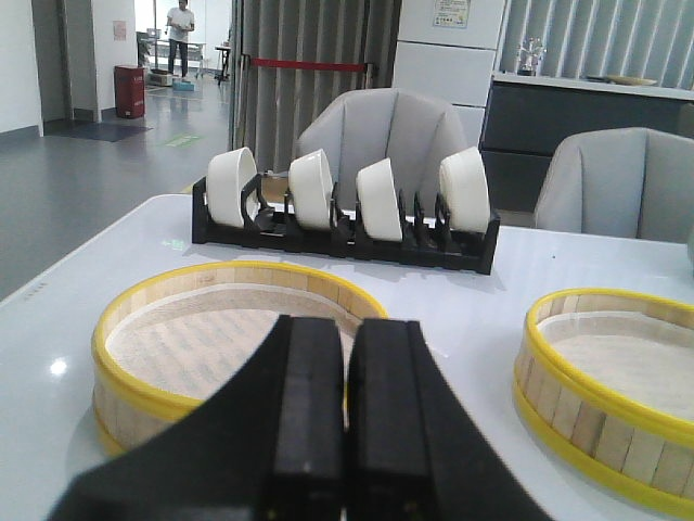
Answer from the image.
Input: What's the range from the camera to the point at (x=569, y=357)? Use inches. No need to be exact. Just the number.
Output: 18
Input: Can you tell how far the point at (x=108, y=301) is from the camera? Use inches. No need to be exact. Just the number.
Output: 21
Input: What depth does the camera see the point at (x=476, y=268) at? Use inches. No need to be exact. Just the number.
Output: 28
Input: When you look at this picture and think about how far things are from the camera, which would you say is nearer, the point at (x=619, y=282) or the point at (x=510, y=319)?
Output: point at (x=510, y=319)
